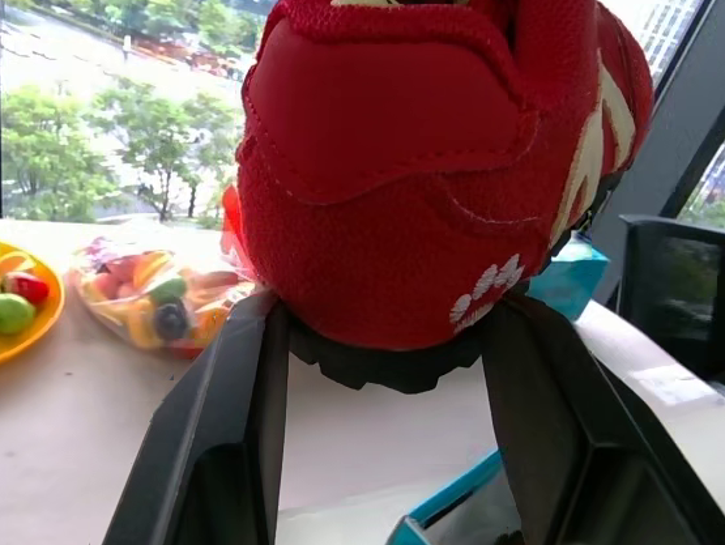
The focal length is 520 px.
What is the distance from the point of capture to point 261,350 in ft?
0.24

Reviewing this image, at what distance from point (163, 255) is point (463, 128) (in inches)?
15.47

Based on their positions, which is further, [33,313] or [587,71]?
[33,313]

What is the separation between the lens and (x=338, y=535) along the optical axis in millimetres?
292

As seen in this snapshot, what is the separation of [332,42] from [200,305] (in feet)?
1.11

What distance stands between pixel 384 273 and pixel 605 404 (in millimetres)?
34

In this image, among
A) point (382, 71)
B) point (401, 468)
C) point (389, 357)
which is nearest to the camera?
point (382, 71)

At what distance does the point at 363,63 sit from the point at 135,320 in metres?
0.35

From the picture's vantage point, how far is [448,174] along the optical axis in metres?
0.07

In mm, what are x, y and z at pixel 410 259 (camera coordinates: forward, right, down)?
(75, 7, -2)

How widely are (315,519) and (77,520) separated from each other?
127mm

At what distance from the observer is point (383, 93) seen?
2.60 inches

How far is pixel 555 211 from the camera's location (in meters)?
0.08

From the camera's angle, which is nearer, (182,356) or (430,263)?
(430,263)

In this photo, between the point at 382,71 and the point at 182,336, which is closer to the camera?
the point at 382,71

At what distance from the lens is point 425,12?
6.6cm

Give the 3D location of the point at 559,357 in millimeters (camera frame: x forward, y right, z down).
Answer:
(75, 28, 12)

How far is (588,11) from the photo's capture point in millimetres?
73

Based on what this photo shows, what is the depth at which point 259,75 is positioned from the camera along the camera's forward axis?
0.07m

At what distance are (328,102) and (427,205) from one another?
0.74 inches

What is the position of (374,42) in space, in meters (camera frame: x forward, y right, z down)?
(0.066, 0.001, -0.029)

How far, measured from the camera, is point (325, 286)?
8.0 centimetres

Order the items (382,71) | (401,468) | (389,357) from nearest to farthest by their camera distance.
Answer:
1. (382,71)
2. (389,357)
3. (401,468)
